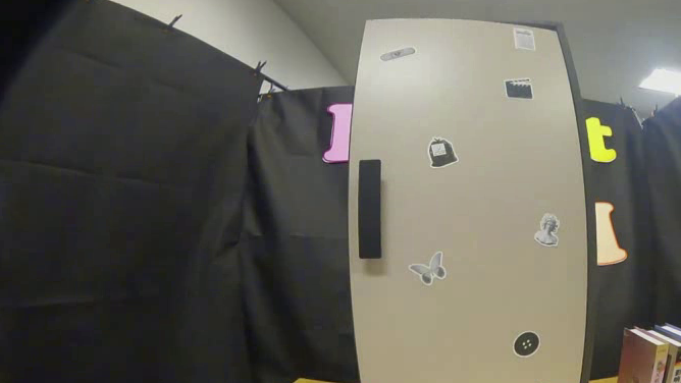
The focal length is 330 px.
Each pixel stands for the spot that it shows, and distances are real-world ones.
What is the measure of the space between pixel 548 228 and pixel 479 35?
0.345 meters

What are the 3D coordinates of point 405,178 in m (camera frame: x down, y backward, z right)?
(-0.017, -0.387, 0.075)

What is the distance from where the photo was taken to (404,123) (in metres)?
0.406

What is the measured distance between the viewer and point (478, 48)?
418mm

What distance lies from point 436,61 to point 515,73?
11.0 centimetres

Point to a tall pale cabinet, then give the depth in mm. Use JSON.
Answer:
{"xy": [468, 224], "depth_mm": 359}

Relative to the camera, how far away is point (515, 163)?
14.38 inches

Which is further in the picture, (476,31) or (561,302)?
(476,31)

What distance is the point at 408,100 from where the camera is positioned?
1.355 ft

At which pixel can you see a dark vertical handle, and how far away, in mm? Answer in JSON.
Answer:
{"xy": [370, 209], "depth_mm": 379}

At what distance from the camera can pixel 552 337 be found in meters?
0.302

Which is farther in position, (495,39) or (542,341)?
(495,39)

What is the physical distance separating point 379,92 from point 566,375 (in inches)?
19.29

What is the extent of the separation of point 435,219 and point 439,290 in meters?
0.094

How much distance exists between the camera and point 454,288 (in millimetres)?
344

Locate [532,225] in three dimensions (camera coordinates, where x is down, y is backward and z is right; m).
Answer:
(0.041, -0.343, 0.223)

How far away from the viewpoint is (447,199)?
0.371 meters

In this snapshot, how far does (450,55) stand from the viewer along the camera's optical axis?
1.383 ft
